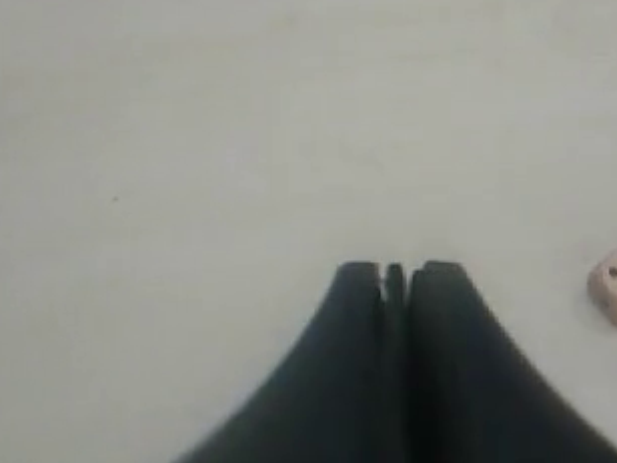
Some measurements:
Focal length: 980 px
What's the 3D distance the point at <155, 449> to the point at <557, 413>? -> roughly 18.6 inches
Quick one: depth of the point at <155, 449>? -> roughly 21.1 inches
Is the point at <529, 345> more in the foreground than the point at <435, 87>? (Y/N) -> Y
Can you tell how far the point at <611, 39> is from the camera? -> roughly 24.0 inches
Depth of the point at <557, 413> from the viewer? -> roughly 3.3 inches
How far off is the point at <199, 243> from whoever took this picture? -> roughly 23.2 inches
